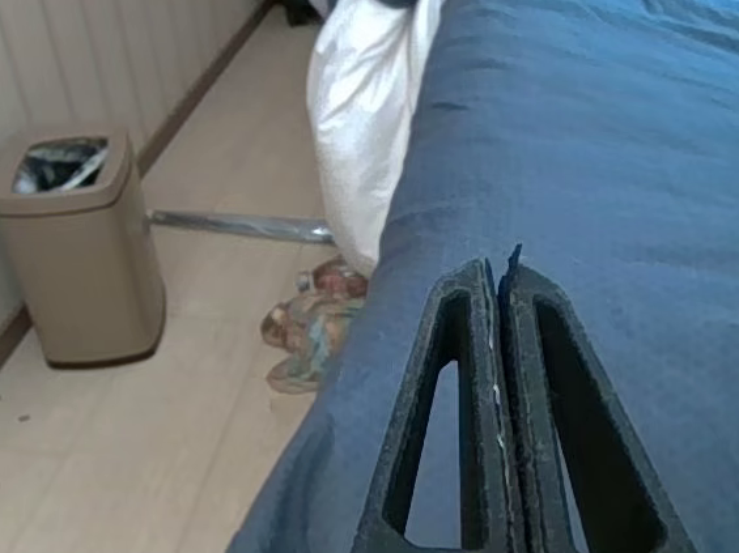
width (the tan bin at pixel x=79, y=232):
18 cm
